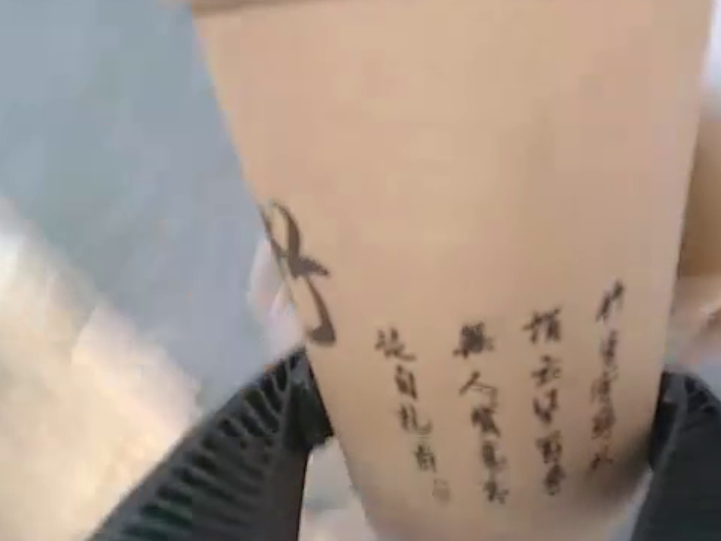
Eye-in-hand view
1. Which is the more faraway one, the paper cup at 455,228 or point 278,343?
point 278,343
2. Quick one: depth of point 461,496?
9.9 centimeters
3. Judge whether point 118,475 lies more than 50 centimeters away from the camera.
no
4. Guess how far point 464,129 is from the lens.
6.4 centimeters
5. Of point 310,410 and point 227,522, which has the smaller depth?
point 227,522
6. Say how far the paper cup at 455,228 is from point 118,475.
29.3 centimeters
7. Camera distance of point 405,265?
7.5 centimeters
